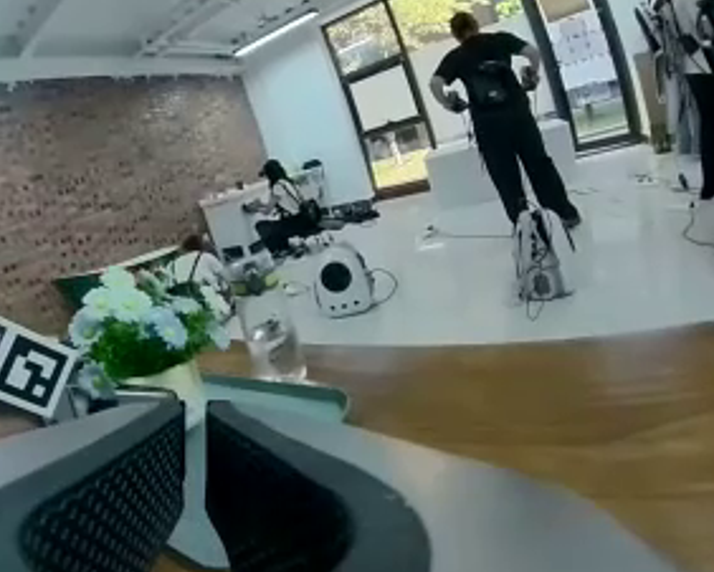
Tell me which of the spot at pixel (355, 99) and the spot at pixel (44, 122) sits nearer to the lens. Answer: The closer one is the spot at pixel (44, 122).
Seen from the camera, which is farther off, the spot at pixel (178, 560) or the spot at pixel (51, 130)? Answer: The spot at pixel (51, 130) is the farther one.
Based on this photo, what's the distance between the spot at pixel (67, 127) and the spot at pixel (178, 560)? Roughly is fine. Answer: About 12 ft, straight-line.
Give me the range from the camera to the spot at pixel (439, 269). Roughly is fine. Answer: Looks like 9 ft.
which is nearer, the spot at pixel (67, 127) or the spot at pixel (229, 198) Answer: The spot at pixel (67, 127) is closest.
